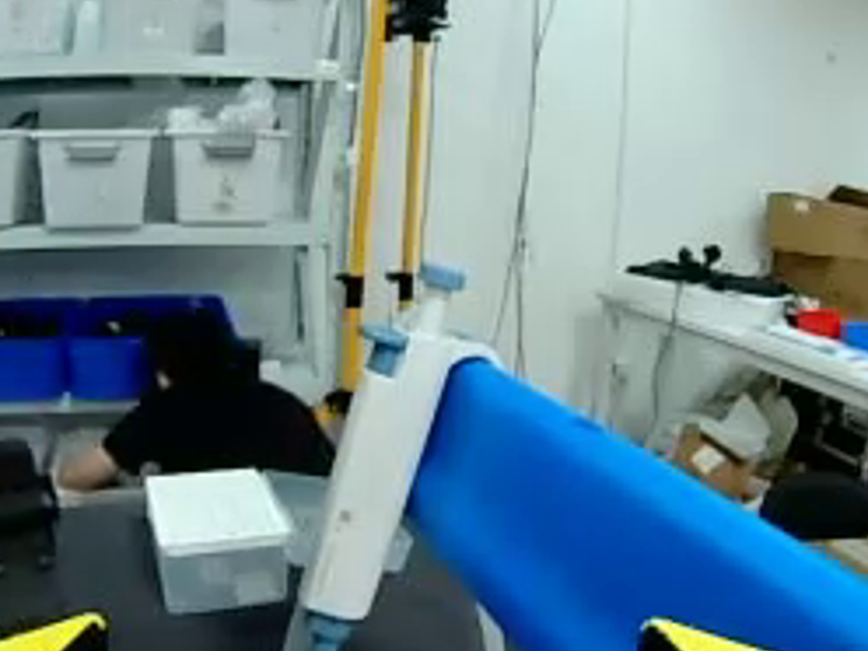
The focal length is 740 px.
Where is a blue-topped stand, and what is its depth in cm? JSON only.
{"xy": [645, 568], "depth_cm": 16.6}
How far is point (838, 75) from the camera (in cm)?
299.5
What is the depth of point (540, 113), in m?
2.54
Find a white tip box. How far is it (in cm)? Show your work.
Location: (218, 537)
Endpoints: (156, 548), (296, 532)
Span in the image = √((296 − 156)² + (548 − 532)²) = 141 px
True span ≈ 10.8 cm
Depth = focal length × true span / span in the image = 740 × 10.8 / 141 = 56.7 cm
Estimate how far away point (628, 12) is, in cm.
255.9
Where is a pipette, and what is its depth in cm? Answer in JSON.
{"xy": [348, 544], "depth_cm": 28.2}
